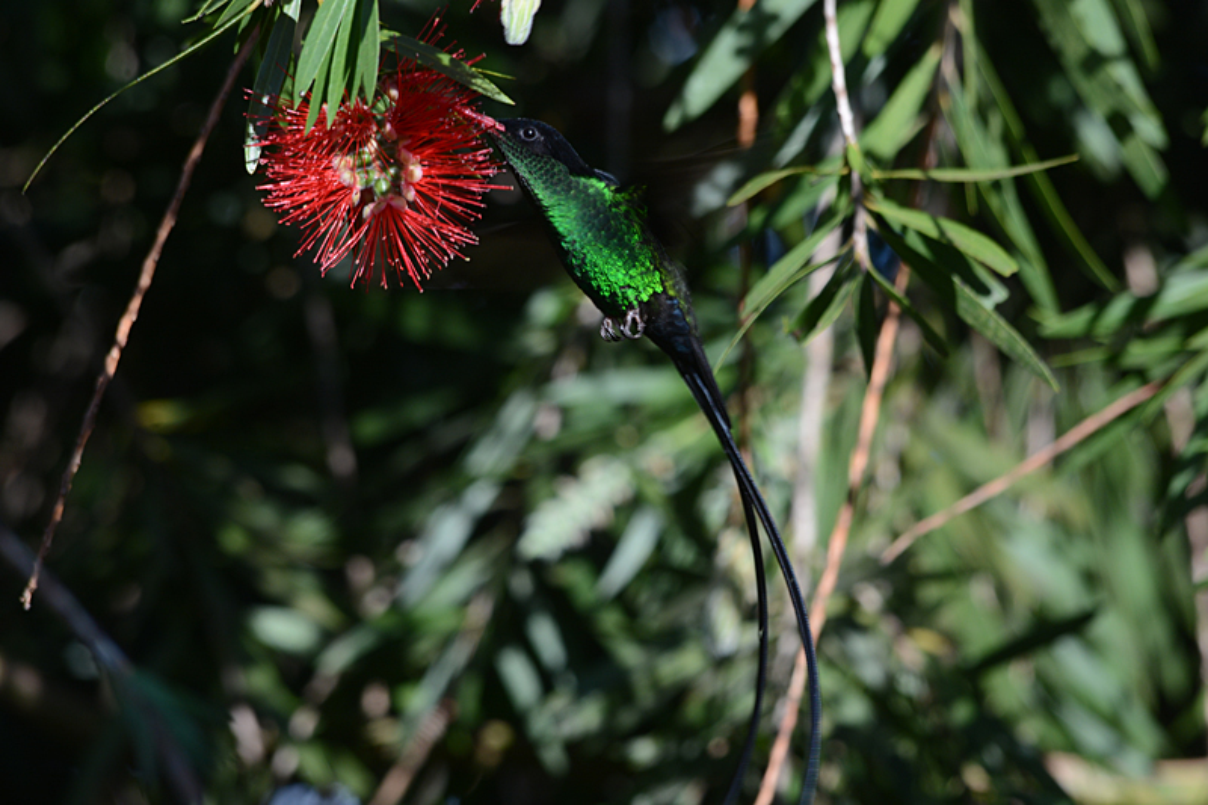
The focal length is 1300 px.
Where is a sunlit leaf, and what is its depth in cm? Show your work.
Pixel: (949, 234)
Opposite edges: (869, 198), (1018, 266)
Apparent size = √((1018 − 869)² + (266 − 198)²) = 164 px
Physical size ≈ 4.0 cm
Distance = focal length × physical size / apparent size = 1300 × 4.0 / 164 = 31.7 cm
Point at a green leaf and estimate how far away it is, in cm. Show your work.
Pixel: (1047, 185)
Opposite edges: (977, 61), (1113, 290)
Apparent size = √((1113 − 977)² + (290 − 61)²) = 266 px
Physical size ≈ 8.2 cm
Distance = focal length × physical size / apparent size = 1300 × 8.2 / 266 = 40.1 cm
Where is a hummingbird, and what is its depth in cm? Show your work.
Pixel: (669, 323)
Opposite edges: (542, 124), (808, 801)
Apparent size = √((808 − 542)² + (801 − 124)²) = 727 px
Physical size ≈ 17.6 cm
Distance = focal length × physical size / apparent size = 1300 × 17.6 / 727 = 31.5 cm
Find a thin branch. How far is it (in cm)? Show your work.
Pixel: (135, 311)
Opposite edges: (21, 601), (252, 30)
Apparent size = √((252 − 21)² + (601 − 30)²) = 616 px
Physical size ≈ 13.3 cm
Distance = focal length × physical size / apparent size = 1300 × 13.3 / 616 = 28.1 cm
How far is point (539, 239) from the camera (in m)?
0.319
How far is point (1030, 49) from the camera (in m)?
0.494
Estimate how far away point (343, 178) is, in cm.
30.9
